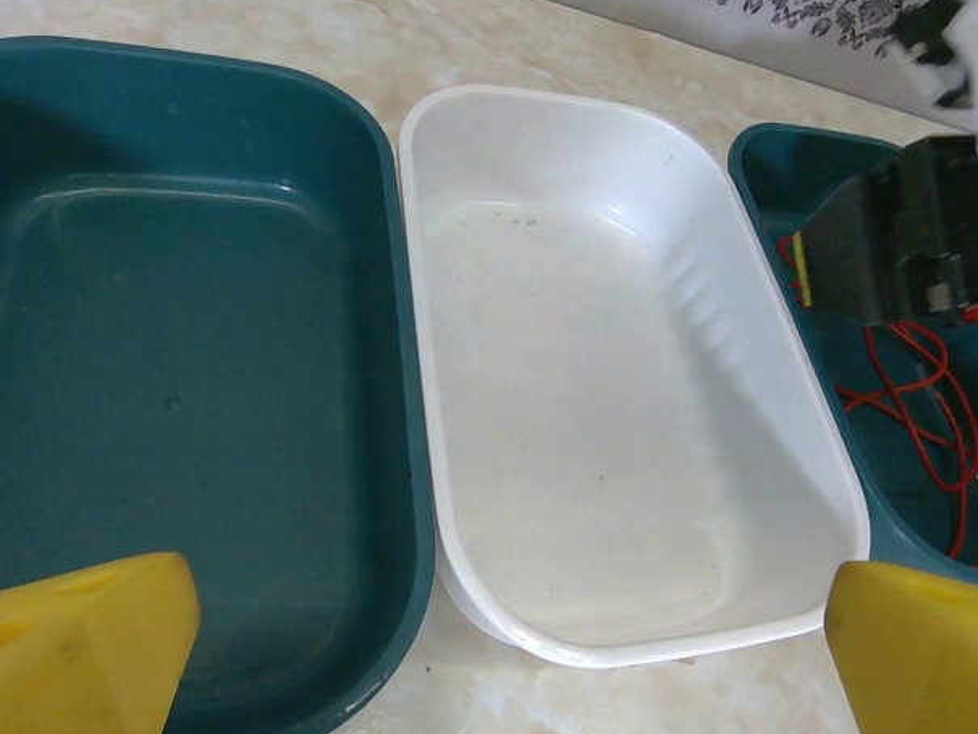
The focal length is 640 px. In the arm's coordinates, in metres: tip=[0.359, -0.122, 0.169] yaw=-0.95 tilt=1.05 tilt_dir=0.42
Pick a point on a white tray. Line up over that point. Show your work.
White tray: pixel (649, 493)
Spot straight below the gripper: (400, 661)
Error right in the image ≈ 0.115 m
Error up in the image ≈ 0.079 m
Image right, in the arm's axes = (cos(yaw), sin(yaw)) = (cos(-0.95), sin(-0.95)) = (0.582, -0.813)
Image up, in the arm's axes = (-sin(yaw), cos(yaw)) = (0.813, 0.582)
Move = error right × image right + error up × image up = 0.115 × (0.582, -0.813) + 0.079 × (0.813, 0.582) = (0.131, -0.048) m
Goal = tip + move = (0.359, -0.122) + (0.131, -0.048) = (0.490, -0.170) m
Length of the move = √(0.131² + (-0.048)²) = 0.140 m
Lined up to begin with (within 0.02 m)? 0.140 ≥ 0.02, so no
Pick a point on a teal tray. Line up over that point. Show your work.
Teal tray: pixel (210, 377)
Spot straight below the gripper: (400, 661)
Error right in the image ≈ -0.074 m
Error up in the image ≈ 0.106 m
Image right, in the arm's axes = (cos(yaw), sin(yaw)) = (cos(-0.95), sin(-0.95)) = (0.582, -0.813)
Image up, in the arm's axes = (-sin(yaw), cos(yaw)) = (0.813, 0.582)
Move = error right × image right + error up × image up = -0.074 × (0.582, -0.813) + 0.106 × (0.813, 0.582) = (0.043, 0.122) m
Goal = tip + move = (0.359, -0.122) + (0.043, 0.122) = (0.402, 0.000) m
Length of the move = √(0.043² + 0.122²) = 0.129 m
Lined up to begin with (within 0.02 m)? 0.129 ≥ 0.02, so no
